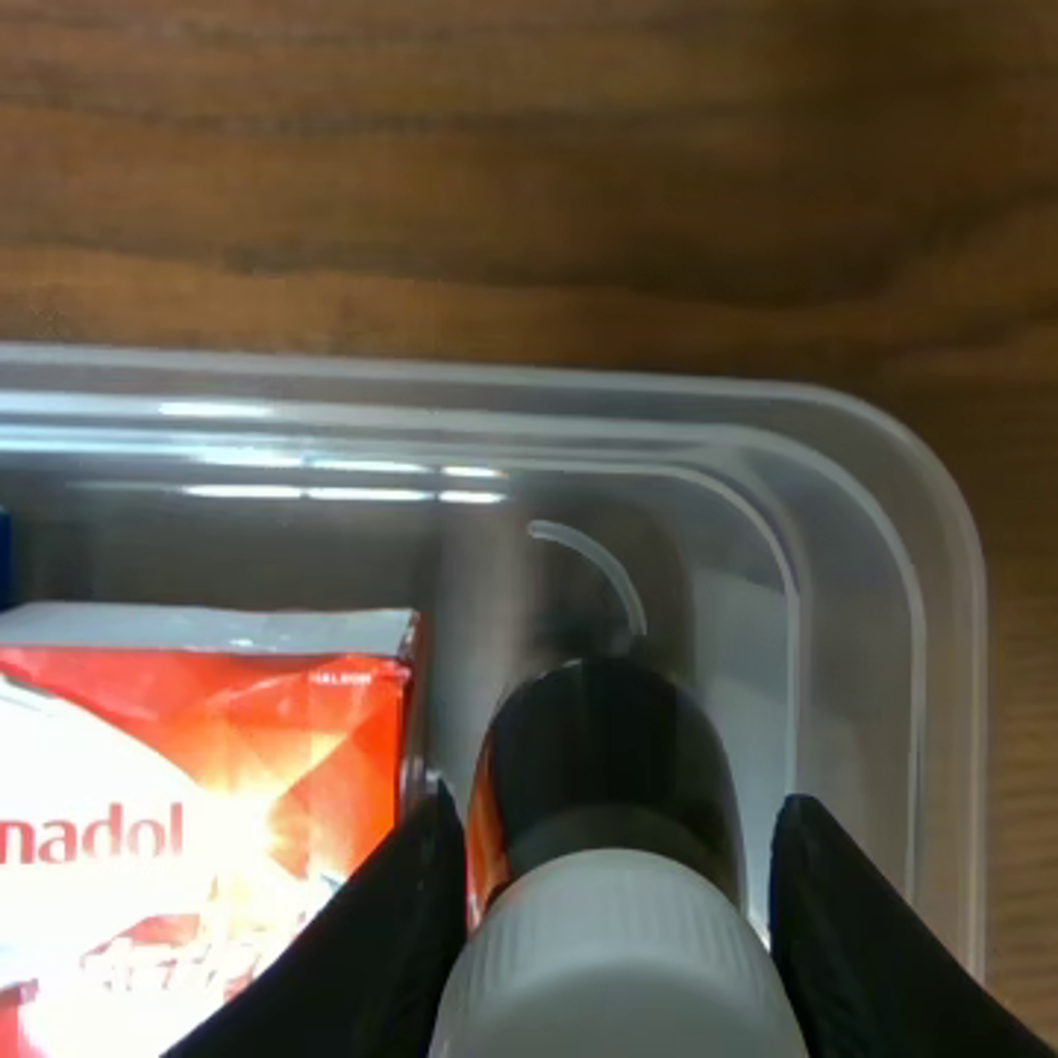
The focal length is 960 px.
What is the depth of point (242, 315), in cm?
17.6
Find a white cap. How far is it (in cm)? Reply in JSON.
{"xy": [612, 968], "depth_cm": 6.8}
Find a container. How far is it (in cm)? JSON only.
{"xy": [260, 483], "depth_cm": 17.8}
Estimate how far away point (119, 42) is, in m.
0.172
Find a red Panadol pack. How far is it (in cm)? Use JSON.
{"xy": [168, 739], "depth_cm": 14.7}
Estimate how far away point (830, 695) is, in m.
0.184
